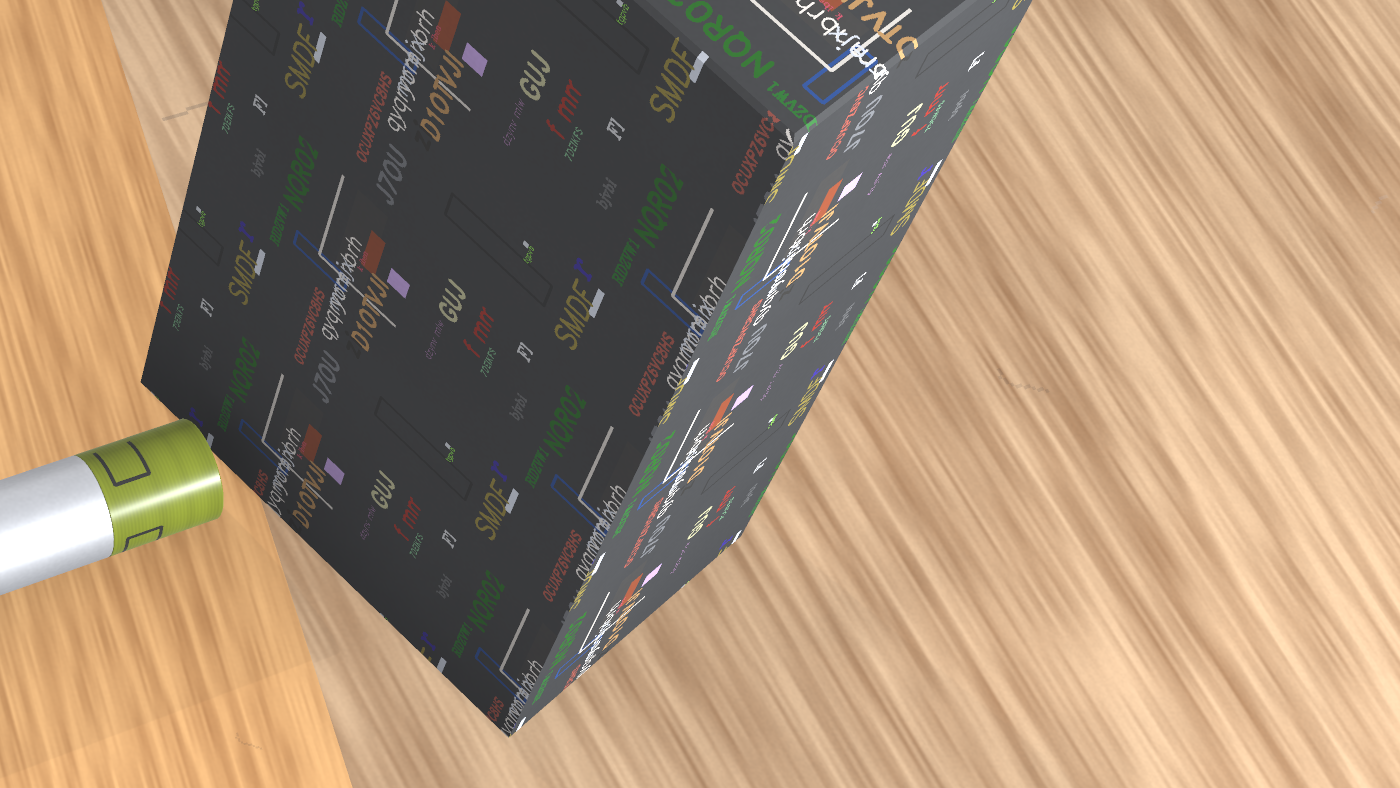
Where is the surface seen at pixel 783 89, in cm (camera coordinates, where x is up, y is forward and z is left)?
(4.0, 46.2, -1.1)

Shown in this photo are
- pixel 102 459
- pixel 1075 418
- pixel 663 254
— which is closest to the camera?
pixel 663 254

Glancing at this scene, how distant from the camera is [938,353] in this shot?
67.1 cm

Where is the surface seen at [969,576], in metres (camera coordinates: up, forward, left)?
(-0.034, 0.645, -0.050)

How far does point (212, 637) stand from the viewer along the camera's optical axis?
1.961ft

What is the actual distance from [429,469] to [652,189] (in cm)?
10.0

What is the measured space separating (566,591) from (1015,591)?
0.382 ft

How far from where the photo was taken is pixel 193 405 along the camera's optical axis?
0.61 metres

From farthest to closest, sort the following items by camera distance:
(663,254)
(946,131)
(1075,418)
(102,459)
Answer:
(1075,418)
(102,459)
(946,131)
(663,254)

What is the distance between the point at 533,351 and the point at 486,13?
6.2 cm

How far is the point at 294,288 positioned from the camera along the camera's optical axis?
56.6 centimetres

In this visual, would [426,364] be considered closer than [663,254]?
No

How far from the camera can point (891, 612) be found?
63.7 centimetres

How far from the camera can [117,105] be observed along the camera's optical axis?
651 millimetres

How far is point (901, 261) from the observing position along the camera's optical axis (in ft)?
2.23

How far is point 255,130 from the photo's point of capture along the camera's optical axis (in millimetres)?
547

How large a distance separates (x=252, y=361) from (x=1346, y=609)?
8.52 inches

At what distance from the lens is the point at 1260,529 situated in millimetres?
668

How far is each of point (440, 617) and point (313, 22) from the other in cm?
12.0

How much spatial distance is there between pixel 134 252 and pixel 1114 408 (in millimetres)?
189

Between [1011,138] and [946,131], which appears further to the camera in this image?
[1011,138]

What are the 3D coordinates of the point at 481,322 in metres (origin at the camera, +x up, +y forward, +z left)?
(0.011, 0.534, 0.033)

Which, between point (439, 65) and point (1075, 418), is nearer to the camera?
point (439, 65)
